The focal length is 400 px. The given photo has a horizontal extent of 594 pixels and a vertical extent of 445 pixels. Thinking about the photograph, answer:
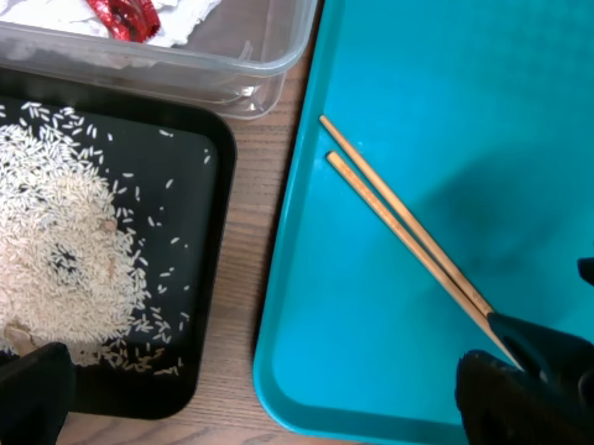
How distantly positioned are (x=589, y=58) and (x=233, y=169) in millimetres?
280

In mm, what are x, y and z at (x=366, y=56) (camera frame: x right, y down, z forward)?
(48, -115, 281)

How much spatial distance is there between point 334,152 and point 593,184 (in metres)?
0.206

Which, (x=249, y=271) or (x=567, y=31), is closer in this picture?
(x=249, y=271)

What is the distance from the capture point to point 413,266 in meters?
0.301

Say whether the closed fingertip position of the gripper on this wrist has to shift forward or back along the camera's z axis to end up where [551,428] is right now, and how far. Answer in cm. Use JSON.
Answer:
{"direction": "back", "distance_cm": 2.6}

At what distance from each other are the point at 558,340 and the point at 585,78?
0.217 meters

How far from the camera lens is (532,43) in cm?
30.4

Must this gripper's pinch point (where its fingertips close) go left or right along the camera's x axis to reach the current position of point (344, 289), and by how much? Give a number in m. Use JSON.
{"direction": "right", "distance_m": 0.042}

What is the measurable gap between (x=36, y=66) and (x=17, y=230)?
0.338 ft

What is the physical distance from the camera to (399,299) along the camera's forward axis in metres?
0.301

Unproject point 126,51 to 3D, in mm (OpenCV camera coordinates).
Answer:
(-70, -71, 160)

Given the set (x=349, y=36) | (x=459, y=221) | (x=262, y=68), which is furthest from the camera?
(x=459, y=221)

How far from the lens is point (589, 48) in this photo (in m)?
0.312

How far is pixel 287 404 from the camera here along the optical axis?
0.945 feet

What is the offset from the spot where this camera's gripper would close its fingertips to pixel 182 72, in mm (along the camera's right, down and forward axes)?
(-46, -105, 91)

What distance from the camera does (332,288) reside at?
29.1 cm

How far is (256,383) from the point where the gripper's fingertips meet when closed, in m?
0.199

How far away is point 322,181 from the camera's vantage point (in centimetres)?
28.2

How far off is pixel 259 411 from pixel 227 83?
0.226 m

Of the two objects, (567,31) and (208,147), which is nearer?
(208,147)

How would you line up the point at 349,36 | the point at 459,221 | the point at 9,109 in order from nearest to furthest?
the point at 9,109, the point at 349,36, the point at 459,221

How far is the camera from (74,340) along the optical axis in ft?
0.840

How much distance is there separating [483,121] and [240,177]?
0.181 meters

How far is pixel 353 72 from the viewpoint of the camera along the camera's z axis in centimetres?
28.0

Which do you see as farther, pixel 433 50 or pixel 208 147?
pixel 433 50

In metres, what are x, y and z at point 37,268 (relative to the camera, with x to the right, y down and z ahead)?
(-0.168, 0.030, 0.247)
